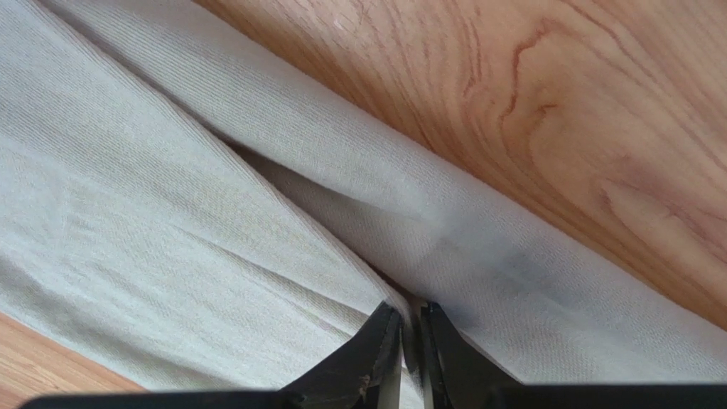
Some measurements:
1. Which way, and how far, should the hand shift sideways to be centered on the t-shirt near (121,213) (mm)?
Close to 99 mm left.
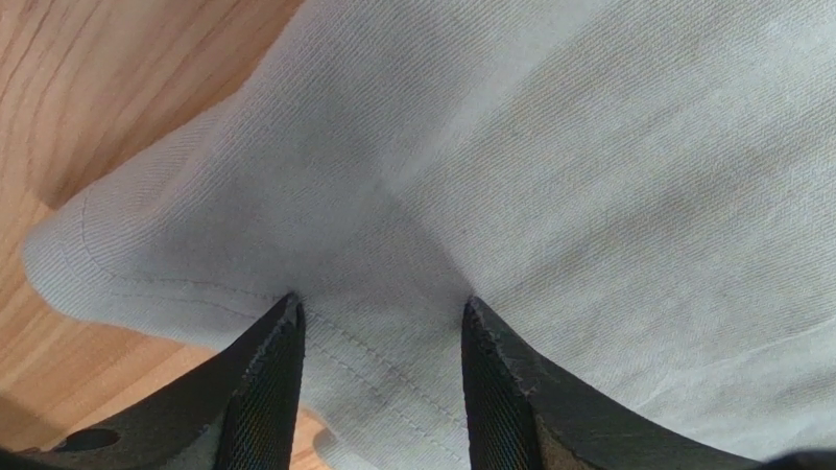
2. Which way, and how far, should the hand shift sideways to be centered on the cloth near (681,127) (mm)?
Close to 53 mm right.
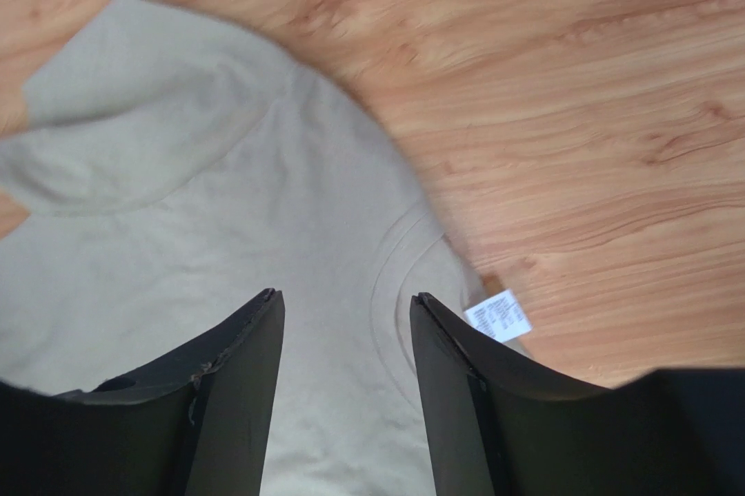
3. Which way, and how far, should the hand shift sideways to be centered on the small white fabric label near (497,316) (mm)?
Close to 104 mm right.
